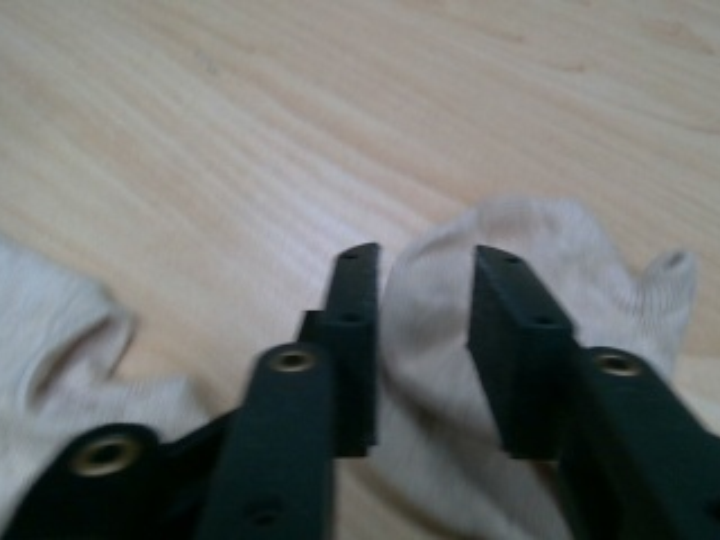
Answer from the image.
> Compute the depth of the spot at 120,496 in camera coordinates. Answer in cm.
5.5cm
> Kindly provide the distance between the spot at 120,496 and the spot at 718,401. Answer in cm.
15.6cm
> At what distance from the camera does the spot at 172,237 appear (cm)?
16.1cm
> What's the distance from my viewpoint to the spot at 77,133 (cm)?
18.4cm
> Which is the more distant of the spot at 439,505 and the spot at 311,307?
The spot at 311,307
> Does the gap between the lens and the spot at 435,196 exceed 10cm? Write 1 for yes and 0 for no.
1
